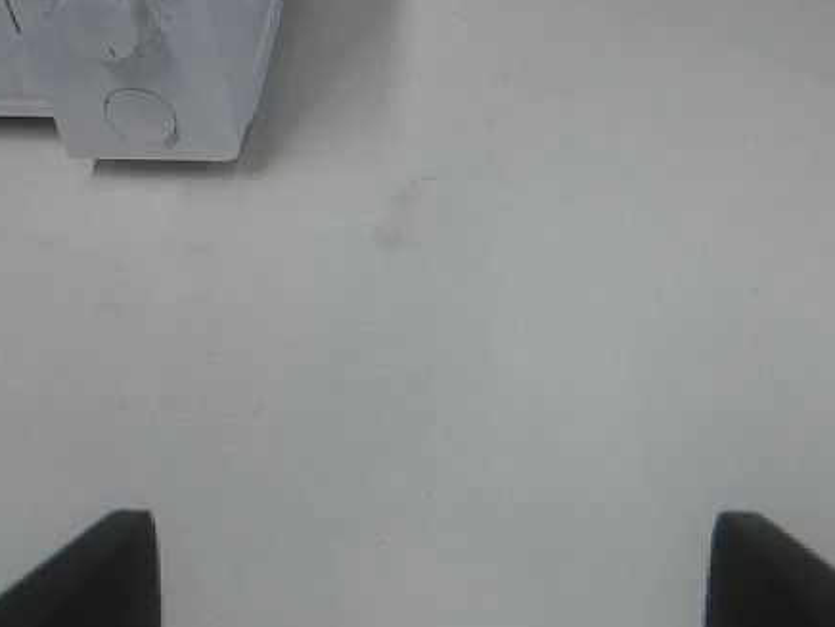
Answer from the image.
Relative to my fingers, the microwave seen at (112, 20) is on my left.
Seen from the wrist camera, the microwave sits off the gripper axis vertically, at 47 mm up.
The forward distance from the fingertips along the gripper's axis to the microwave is 356 mm.
